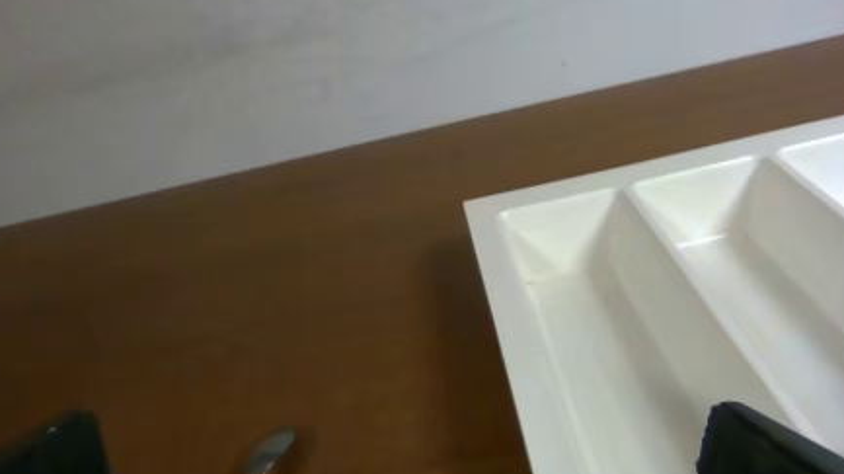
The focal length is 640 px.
How long is a straight line from the fingertips to the spoon, in millimetres? Reply in plain English.
Answer:
246 mm.
